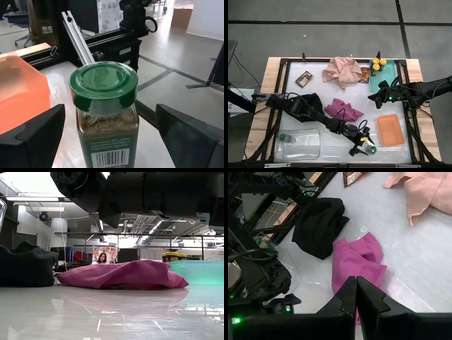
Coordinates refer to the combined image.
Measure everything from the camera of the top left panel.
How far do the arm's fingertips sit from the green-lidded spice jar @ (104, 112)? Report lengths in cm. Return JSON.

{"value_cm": 2.0}

